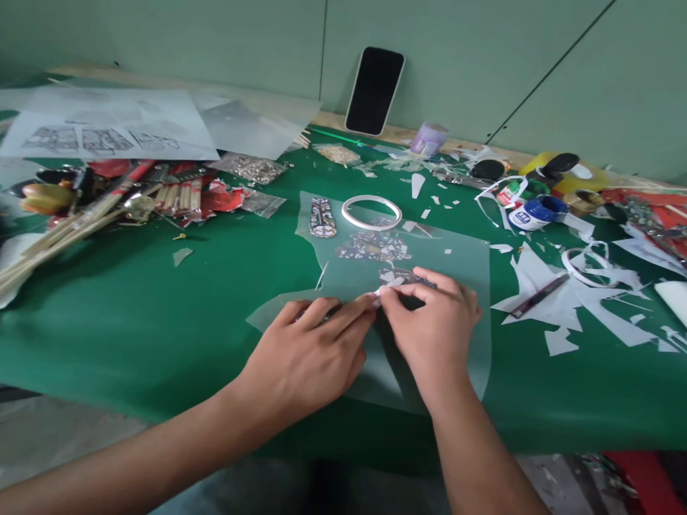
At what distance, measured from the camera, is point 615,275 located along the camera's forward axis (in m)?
0.350

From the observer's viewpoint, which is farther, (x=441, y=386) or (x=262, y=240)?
(x=262, y=240)

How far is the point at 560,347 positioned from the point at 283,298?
0.320m

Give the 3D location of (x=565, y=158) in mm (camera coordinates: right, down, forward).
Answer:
(365, -215, 387)

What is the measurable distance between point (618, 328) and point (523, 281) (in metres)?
0.136

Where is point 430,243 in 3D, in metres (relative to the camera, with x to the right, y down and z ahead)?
(0.122, -0.026, 0.327)

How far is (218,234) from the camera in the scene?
0.911 feet

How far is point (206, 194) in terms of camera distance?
0.308 m

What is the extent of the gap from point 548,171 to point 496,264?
271 mm

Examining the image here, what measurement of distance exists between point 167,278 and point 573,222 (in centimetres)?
59.6

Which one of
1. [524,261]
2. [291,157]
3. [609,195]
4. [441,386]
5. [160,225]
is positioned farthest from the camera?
[609,195]

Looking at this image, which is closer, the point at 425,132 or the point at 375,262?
the point at 375,262

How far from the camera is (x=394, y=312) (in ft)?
0.716

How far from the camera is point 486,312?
273mm

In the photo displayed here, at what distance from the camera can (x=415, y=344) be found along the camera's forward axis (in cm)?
19.2

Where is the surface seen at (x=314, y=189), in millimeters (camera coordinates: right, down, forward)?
(-44, -135, 353)

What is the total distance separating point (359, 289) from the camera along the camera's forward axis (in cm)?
26.1

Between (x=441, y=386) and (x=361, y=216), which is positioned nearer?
(x=441, y=386)

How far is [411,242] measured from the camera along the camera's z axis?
321 mm

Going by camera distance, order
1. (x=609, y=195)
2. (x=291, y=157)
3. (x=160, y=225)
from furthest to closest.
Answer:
1. (x=609, y=195)
2. (x=291, y=157)
3. (x=160, y=225)

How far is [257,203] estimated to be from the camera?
12.19 inches

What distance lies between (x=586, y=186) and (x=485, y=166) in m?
0.190

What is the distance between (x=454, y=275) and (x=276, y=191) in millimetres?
289
